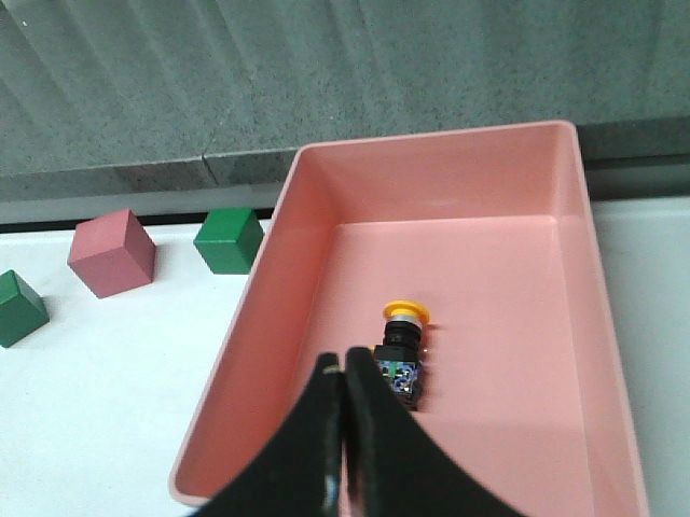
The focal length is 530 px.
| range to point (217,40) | 29.5 in |
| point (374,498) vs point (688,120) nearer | Point (374,498) |
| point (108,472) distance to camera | 16.9 in |
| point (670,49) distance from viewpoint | 19.1 in |
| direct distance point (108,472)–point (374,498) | 17.3 in |
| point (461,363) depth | 16.1 in |
